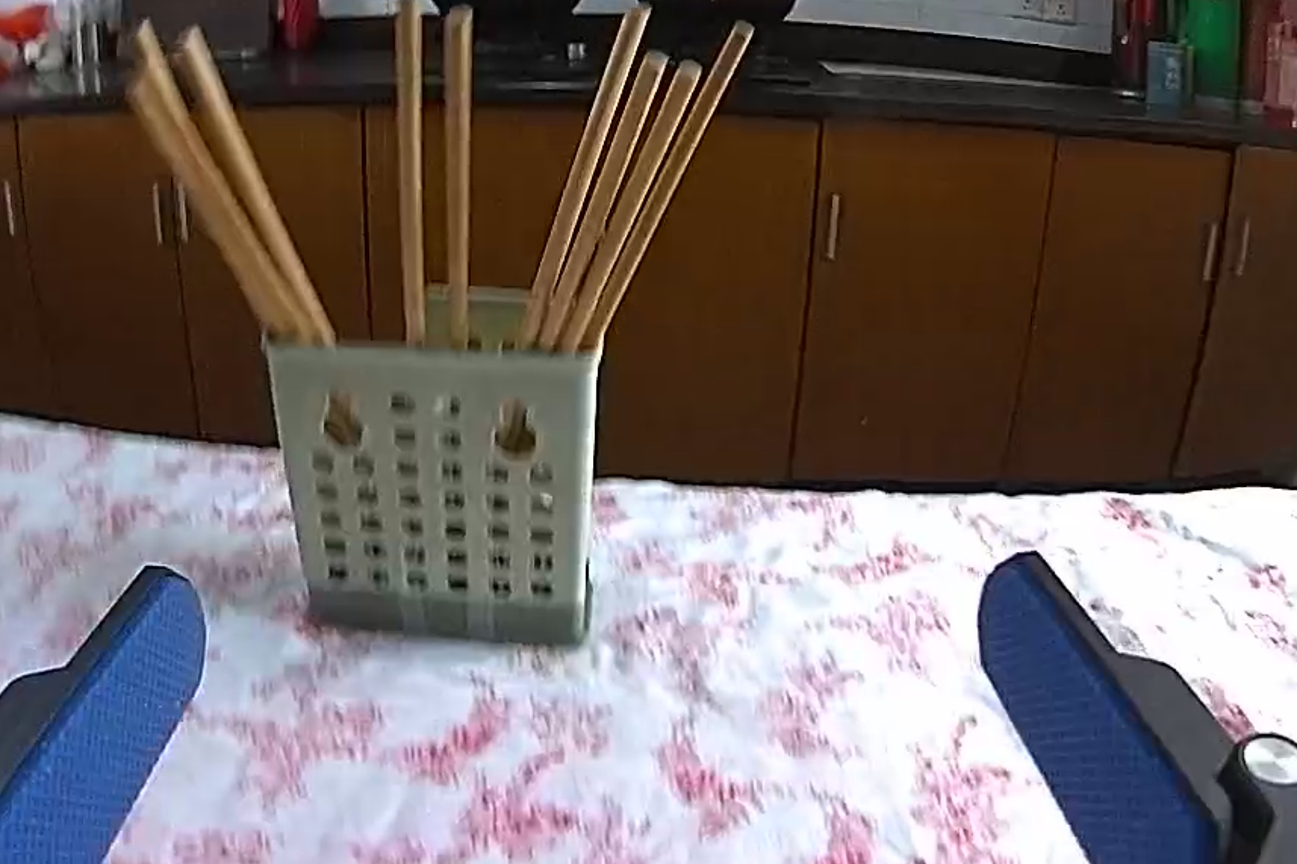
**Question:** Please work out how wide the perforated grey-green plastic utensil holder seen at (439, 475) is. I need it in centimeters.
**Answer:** 12.7 centimeters wide.

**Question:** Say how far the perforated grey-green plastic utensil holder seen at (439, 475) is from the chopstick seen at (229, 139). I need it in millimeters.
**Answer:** 154 millimeters or so.

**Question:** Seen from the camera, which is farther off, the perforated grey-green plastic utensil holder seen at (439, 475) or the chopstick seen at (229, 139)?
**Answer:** The perforated grey-green plastic utensil holder, it's more distant.

